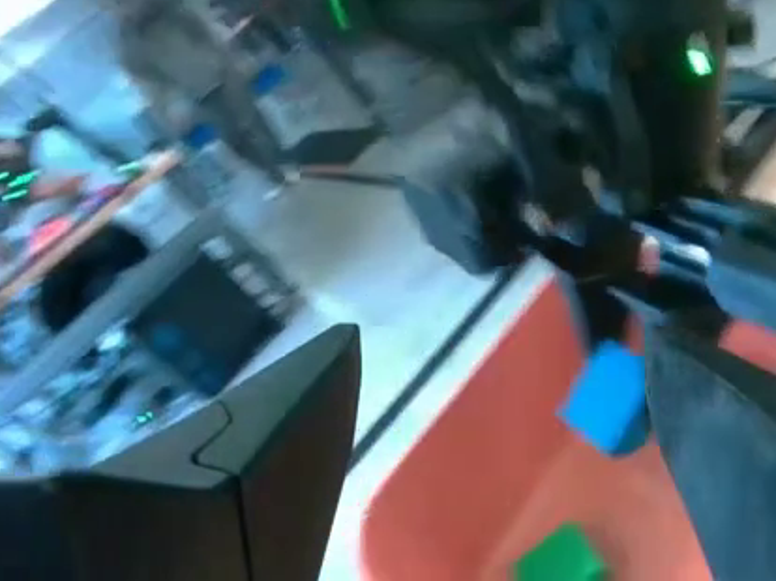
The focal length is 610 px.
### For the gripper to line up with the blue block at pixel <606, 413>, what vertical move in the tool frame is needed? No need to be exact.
down by 9 centimetres

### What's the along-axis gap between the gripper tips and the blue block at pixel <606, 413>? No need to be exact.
approximately 11 centimetres

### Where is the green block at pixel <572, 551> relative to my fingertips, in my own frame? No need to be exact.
right by 4 centimetres, then down by 17 centimetres, then forward by 11 centimetres

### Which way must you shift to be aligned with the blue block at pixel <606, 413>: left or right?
right

